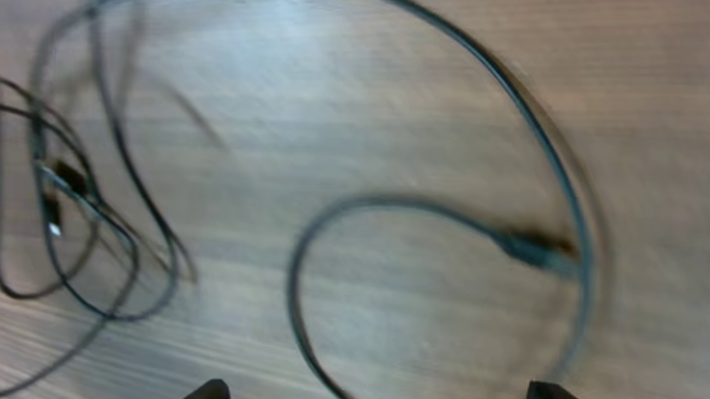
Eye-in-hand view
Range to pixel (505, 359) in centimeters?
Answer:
22 cm
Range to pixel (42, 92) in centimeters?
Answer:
30 cm
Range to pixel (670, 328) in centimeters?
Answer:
18 cm
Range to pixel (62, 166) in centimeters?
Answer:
31 cm
